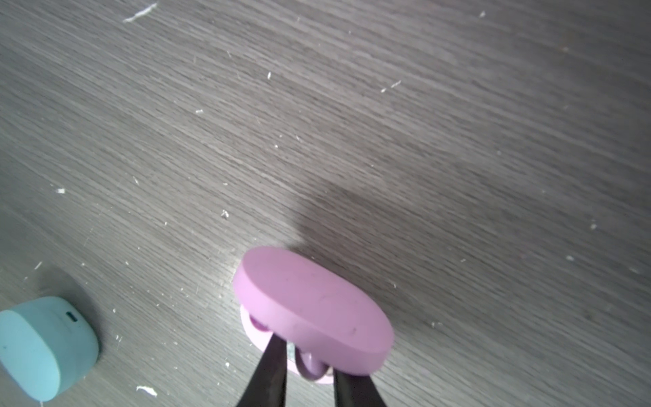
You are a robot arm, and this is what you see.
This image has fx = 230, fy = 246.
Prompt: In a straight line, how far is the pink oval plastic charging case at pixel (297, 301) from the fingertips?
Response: 32 mm

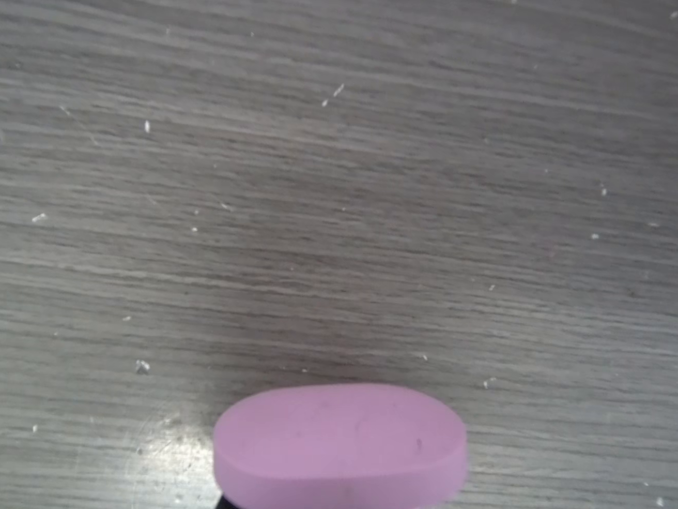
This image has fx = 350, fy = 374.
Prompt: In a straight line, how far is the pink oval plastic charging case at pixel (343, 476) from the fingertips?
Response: 31 mm

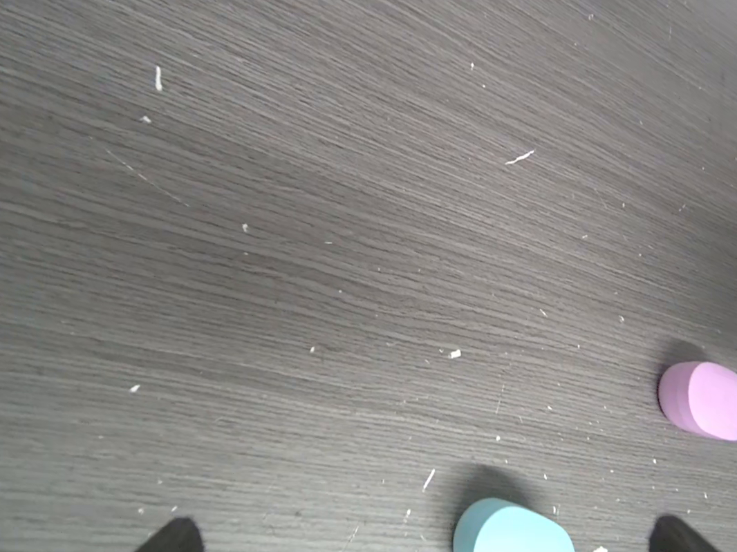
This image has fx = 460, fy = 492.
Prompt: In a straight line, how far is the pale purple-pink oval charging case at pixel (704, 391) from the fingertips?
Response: 246 mm

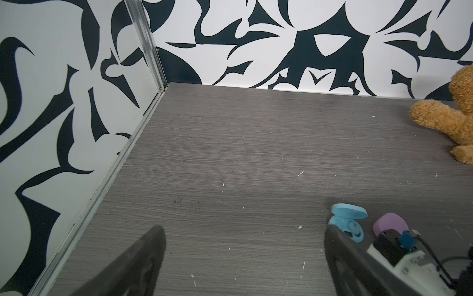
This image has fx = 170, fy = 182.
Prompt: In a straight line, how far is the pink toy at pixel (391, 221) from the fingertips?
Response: 366 mm

